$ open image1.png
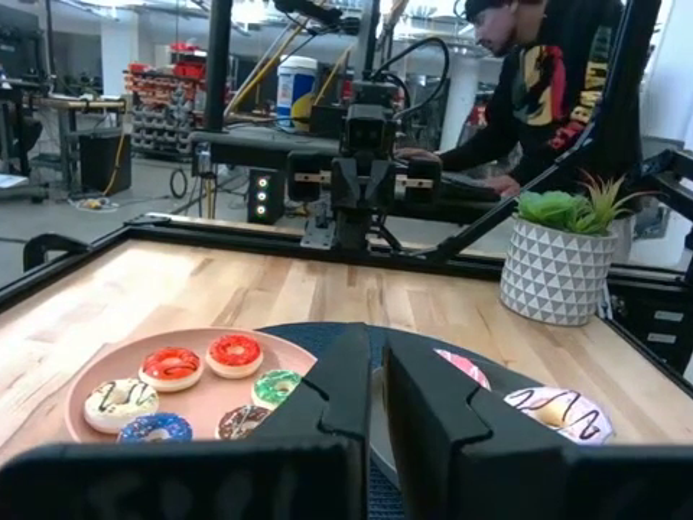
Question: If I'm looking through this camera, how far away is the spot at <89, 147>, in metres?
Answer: about 3.41 m

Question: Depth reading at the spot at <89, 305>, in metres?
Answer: about 0.47 m

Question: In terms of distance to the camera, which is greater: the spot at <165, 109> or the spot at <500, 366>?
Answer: the spot at <165, 109>

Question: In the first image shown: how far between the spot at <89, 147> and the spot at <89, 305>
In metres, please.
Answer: about 3.47 m

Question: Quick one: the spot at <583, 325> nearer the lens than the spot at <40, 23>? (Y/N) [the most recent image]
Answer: Y

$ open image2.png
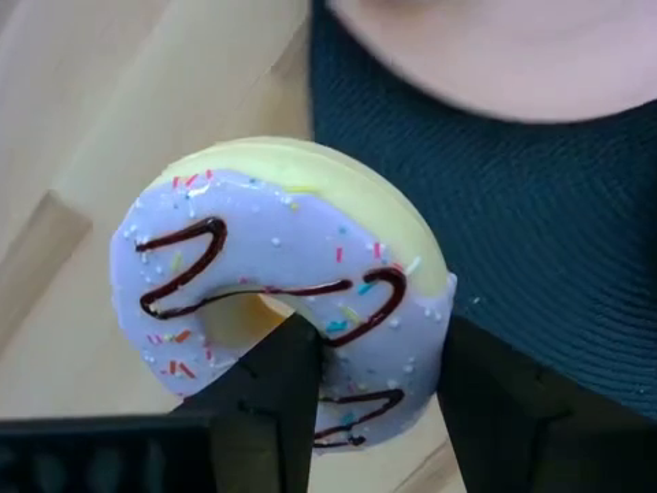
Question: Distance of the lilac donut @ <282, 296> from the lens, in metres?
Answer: about 0.09 m

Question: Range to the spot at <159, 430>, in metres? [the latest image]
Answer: about 0.03 m

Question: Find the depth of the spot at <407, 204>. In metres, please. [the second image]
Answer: about 0.09 m

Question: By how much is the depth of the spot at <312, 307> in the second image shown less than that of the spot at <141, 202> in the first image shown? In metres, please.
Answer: 3.16 m

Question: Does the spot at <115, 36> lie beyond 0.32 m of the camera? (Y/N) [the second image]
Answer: N

